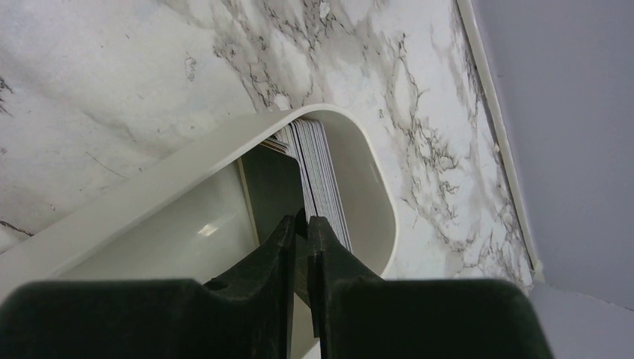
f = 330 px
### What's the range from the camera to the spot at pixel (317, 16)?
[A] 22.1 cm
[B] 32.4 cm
A

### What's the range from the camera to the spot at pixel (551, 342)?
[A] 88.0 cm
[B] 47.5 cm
B

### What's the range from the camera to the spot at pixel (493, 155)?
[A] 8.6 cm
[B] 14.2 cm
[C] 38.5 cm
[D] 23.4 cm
C

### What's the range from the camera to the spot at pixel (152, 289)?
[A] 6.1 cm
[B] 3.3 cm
B

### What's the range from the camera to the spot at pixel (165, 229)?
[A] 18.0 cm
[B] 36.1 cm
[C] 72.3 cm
A

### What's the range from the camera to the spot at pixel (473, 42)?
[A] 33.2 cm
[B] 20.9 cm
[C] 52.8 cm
A

